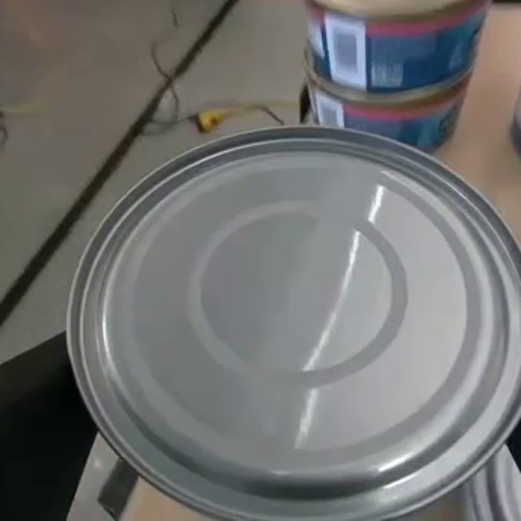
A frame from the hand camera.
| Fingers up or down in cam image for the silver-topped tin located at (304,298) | Up. |
